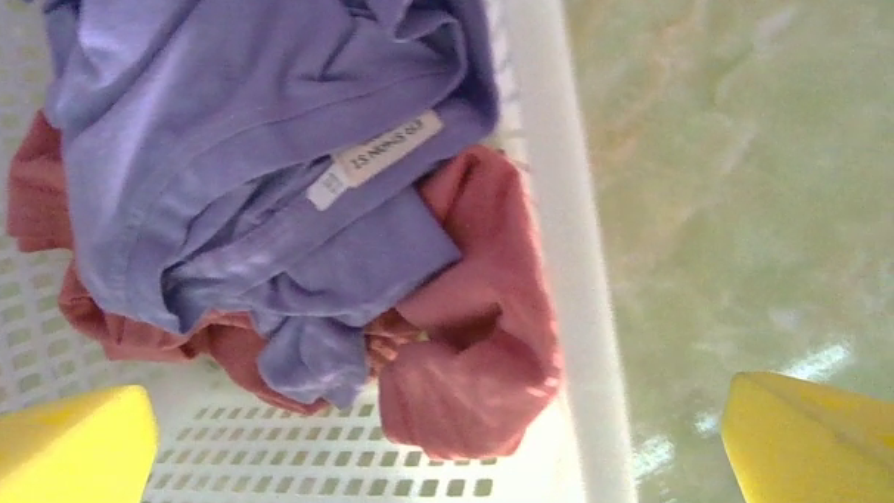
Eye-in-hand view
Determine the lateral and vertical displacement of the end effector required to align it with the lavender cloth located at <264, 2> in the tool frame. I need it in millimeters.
Left by 59 millimeters, then up by 45 millimeters
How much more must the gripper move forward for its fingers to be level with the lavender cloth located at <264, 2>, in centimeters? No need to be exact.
14 centimeters
